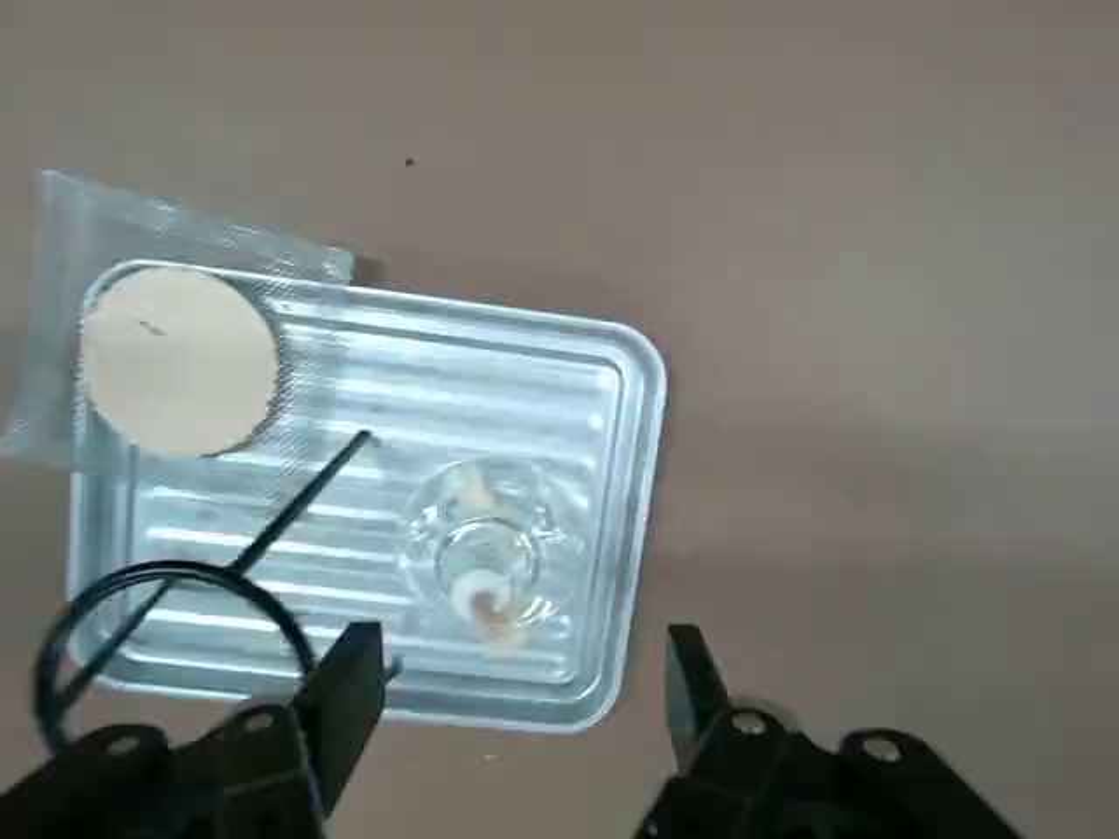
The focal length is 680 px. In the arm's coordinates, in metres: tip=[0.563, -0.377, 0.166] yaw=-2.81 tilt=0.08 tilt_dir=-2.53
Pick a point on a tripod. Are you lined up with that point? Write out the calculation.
Tripod: at (296, 504)
Going straight down, the gripper lands at: (524, 498)
Gap right in the picture ≈ -0.106 m
Gap up in the picture ≈ -0.001 m
Picture right, in the arm's axes = (cos(yaw), sin(yaw)) = (cos(-2.81), sin(-2.81)) = (-0.946, -0.326)
Picture up, in the arm's axes = (-sin(yaw), cos(yaw)) = (0.326, -0.946)
Move = gap right × picture right + gap up × picture up = -0.106 × (-0.946, -0.326) + (-0.001) × (0.326, -0.946) = (0.100, 0.036) m
New position = tip + move = (0.563, -0.377) + (0.100, 0.036) = (0.663, -0.341) m
Length of the move = √(0.100² + 0.036²) = 0.106 m
Lined up (within 0.02 m)? 0.106 ≥ 0.02, so no
